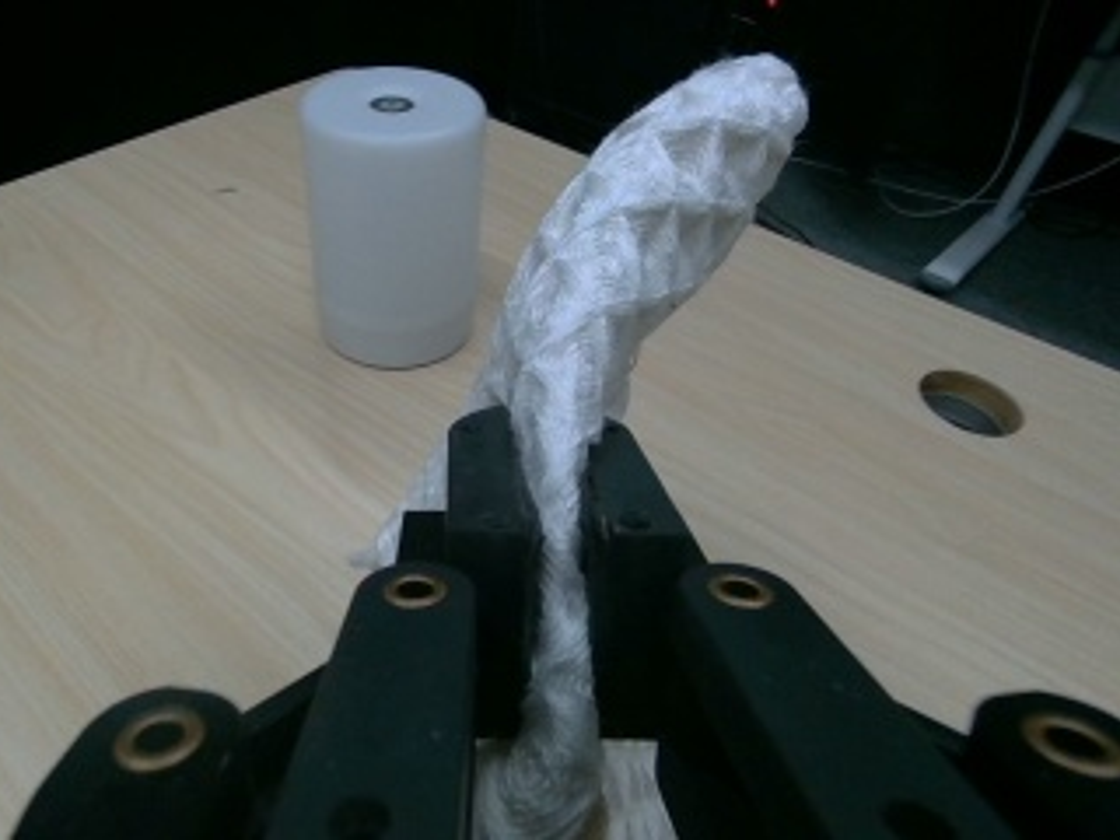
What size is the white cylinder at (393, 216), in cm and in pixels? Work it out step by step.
True size ≈ 13.8 cm
Edges: (393, 68), (393, 365)
Apparent size = 365 - 68 = 297 px
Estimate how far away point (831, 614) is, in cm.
29.4
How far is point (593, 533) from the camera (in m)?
0.08
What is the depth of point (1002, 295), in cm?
157.5
